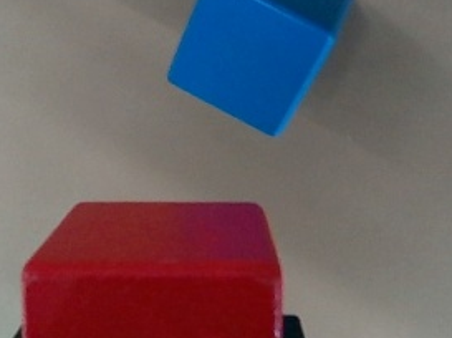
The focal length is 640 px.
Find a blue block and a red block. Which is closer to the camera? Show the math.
Blue block: pixel (259, 40), depth: about 22.7 cm
Red block: pixel (151, 327), depth: about 12.2 cm
Compare the depths: 12.2 < 22.7
Closer to the camera: red block
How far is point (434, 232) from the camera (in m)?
0.296
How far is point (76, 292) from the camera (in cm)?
12.2
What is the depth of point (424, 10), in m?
0.250
